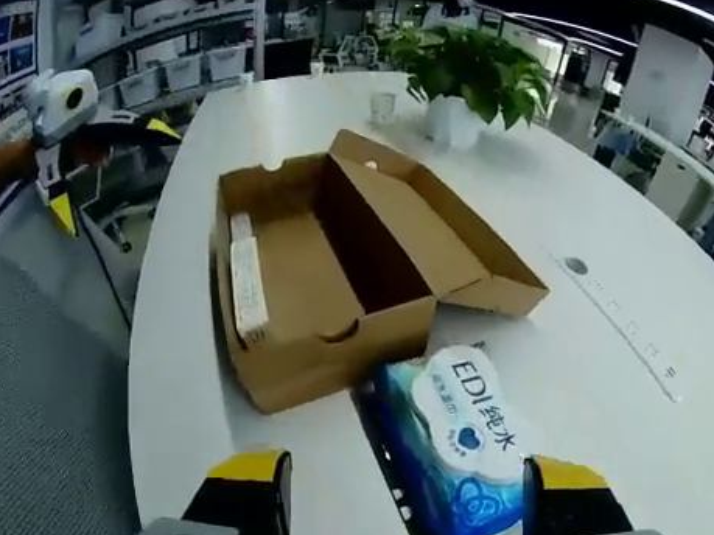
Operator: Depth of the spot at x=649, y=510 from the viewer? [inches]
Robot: 5.8 inches
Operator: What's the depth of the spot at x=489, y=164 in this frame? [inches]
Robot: 26.1 inches
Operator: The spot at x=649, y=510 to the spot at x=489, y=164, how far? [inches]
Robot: 27.2 inches
